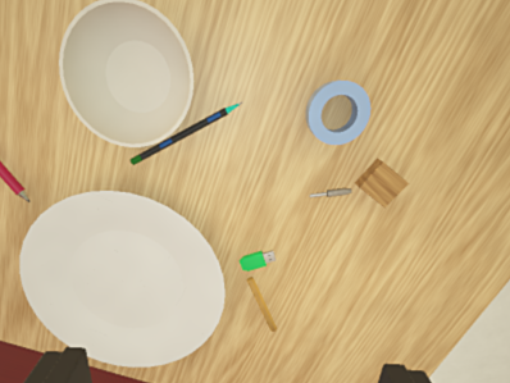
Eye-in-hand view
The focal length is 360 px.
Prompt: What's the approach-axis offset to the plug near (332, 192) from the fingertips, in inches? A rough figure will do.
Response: 11 inches

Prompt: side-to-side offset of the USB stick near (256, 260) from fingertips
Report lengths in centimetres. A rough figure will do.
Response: 2 centimetres to the right

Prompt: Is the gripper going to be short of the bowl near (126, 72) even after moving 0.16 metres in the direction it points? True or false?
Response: true

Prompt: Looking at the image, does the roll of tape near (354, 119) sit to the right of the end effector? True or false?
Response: true

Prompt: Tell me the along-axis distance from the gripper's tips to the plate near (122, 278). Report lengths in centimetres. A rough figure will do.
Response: 28 centimetres

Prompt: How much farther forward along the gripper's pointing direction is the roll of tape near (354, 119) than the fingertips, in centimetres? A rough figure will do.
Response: 27 centimetres

